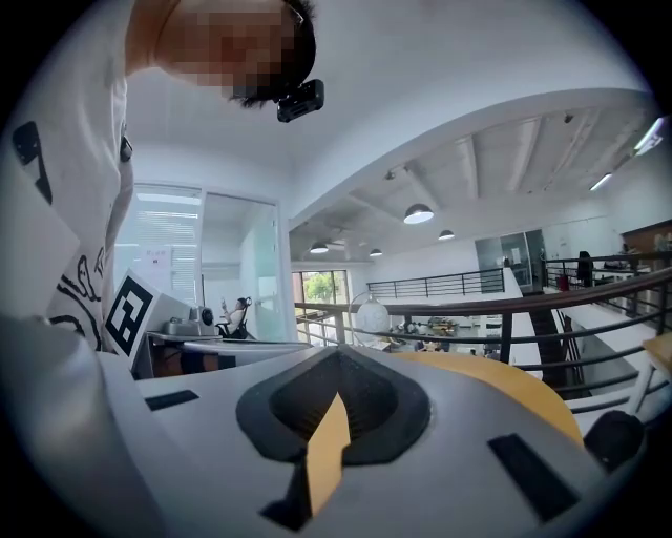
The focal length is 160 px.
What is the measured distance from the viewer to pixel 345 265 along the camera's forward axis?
620.1 centimetres

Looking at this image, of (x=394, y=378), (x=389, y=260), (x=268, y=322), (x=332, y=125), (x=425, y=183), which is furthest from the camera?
(x=389, y=260)

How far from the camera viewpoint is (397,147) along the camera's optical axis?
1.01 metres

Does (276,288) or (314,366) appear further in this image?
(276,288)

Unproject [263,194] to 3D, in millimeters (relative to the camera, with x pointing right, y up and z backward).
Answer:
(-958, 944, -1857)

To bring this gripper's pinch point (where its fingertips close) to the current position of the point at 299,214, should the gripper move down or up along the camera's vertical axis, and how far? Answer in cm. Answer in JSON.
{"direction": "up", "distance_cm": 75.1}

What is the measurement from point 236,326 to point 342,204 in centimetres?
372.3

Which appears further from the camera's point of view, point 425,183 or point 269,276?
point 425,183

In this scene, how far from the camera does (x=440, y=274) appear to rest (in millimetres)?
5254

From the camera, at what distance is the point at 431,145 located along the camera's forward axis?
94.9 centimetres

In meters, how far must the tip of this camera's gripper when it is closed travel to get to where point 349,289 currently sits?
6.39

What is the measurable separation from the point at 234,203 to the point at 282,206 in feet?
2.07

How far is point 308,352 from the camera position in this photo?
9.4 cm

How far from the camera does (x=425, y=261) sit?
18.264 ft

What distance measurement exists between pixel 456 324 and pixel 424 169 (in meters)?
5.37

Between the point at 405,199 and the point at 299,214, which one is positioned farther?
the point at 405,199

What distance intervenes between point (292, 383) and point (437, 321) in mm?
7265

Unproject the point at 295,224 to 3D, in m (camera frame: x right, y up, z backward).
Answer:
(-0.612, 0.643, -2.281)

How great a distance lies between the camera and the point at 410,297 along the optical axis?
5.96 meters

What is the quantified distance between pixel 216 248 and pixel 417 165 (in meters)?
4.33

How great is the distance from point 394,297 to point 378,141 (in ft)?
20.01

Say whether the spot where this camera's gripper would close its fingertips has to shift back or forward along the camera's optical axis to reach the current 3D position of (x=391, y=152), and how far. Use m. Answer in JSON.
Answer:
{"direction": "forward", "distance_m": 0.966}

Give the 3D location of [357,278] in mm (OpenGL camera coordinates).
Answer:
(885, -488, -6729)

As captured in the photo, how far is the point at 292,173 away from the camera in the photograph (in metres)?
2.19

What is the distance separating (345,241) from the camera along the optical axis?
548.3cm

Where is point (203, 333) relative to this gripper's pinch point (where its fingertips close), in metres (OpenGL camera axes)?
(-0.122, -0.011, -0.014)

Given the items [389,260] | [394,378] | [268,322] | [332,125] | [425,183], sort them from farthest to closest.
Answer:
[389,260] → [425,183] → [268,322] → [332,125] → [394,378]
